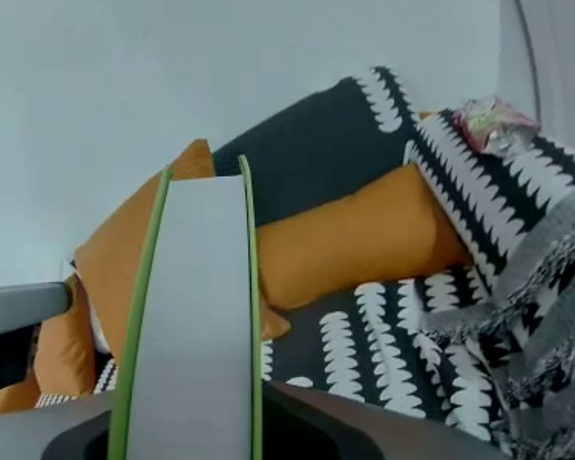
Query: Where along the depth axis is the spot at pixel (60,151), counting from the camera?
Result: approximately 0.454 m
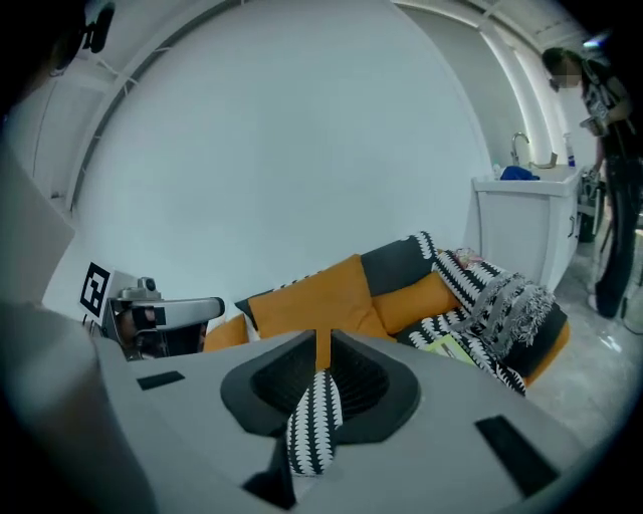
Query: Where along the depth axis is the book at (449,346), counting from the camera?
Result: approximately 0.360 m
